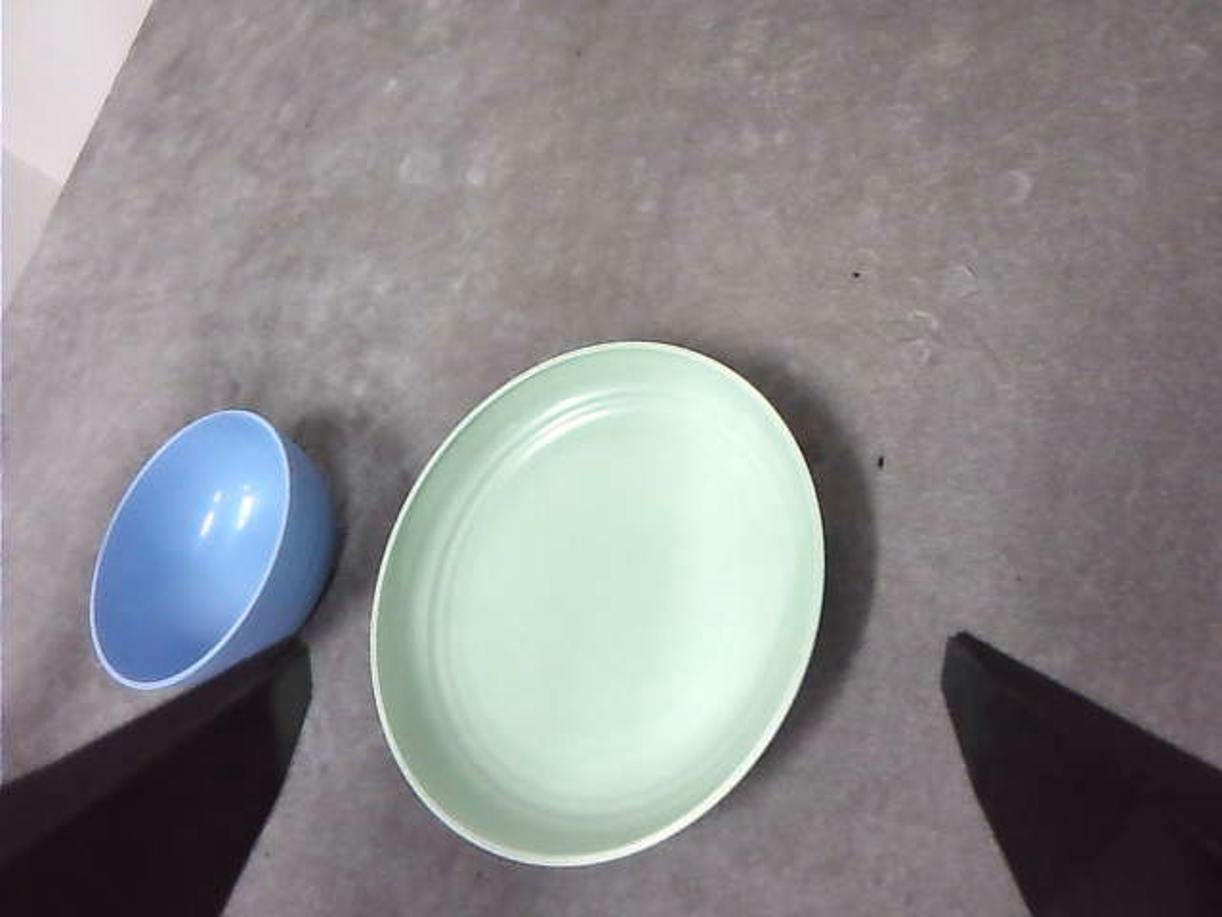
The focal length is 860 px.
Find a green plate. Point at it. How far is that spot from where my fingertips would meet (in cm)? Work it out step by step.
Where the fingertips would meet: pixel (633, 662), depth: about 12.3 cm
Green plate: pixel (600, 581), depth: about 35.1 cm
Forward = object depth - fingertip depth = 35.1 - 12.3 = 22.8 cm
Right of the fingertips: about -1.2 cm
Down from the fingertips: about 2.2 cm
Total distance = sqrt(forward^2 + right^2 + down^2) = sqrt(22.8^2 + (-1.2)^2 + 2.2^2) = 22.9 cm
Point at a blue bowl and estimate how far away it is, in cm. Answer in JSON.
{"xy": [218, 545], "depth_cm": 46.3}
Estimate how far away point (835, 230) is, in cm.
36.1
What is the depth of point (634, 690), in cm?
32.6
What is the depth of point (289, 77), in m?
0.65
